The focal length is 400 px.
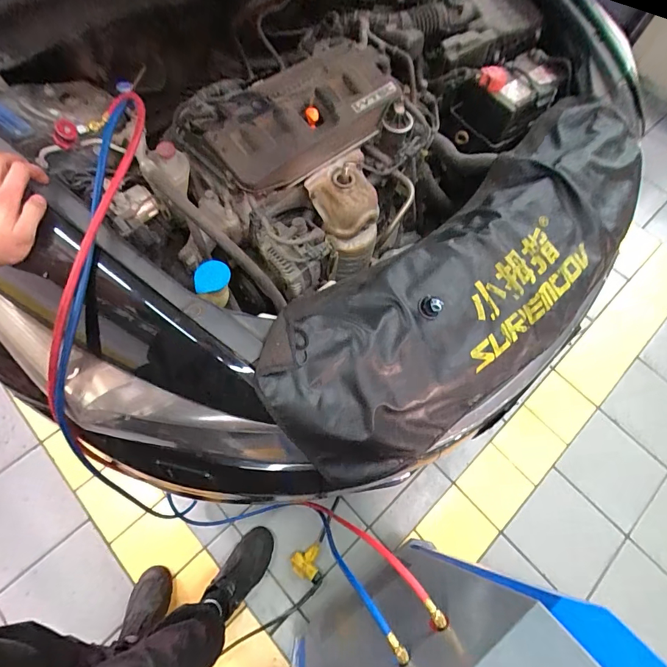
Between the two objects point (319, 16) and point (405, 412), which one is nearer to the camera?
point (405, 412)

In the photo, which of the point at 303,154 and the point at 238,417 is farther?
the point at 303,154

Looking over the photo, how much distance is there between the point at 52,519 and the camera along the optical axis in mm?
1262

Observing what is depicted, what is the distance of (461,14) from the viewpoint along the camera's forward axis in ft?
3.36

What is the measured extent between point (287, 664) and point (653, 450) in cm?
142.5

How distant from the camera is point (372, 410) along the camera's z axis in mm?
665

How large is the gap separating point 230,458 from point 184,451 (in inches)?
3.15

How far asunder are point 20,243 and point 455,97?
3.409 ft

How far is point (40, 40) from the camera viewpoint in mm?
811

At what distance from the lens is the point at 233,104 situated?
0.77 metres

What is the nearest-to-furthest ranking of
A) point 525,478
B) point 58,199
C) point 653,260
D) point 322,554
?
point 58,199 → point 322,554 → point 525,478 → point 653,260

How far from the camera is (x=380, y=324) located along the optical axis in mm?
675

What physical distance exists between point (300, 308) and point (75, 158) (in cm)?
49.4

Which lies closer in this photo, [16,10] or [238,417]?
[238,417]

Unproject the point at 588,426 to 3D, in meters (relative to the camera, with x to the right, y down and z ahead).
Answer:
(0.940, 0.343, 1.464)

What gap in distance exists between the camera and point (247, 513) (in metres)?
1.21

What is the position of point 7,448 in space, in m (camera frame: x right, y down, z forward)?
(-1.068, 0.376, 1.297)

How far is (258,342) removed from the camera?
2.036 feet

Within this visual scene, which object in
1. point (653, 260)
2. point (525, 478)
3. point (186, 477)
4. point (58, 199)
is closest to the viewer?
point (58, 199)

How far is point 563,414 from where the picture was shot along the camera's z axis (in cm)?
146.4

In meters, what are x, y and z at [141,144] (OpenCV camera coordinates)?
(-0.349, -0.344, 0.721)

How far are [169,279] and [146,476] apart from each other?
16.28 inches

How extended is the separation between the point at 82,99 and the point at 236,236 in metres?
0.39
